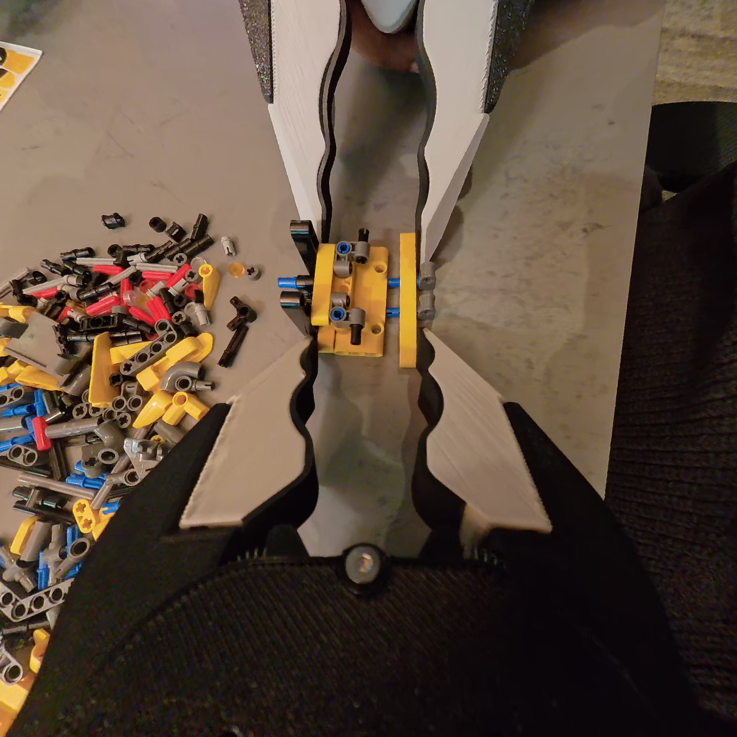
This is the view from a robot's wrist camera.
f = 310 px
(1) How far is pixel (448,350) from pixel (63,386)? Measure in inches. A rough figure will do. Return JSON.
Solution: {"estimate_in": 7}
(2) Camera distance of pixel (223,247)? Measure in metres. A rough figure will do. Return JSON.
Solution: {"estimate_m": 0.17}
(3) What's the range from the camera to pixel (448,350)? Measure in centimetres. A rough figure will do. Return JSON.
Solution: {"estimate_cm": 12}
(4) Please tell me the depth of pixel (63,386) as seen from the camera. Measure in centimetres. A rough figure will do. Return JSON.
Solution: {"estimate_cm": 15}
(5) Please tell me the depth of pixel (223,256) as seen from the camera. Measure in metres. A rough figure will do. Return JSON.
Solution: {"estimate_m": 0.17}
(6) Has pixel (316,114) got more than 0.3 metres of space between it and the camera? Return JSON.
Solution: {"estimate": false}
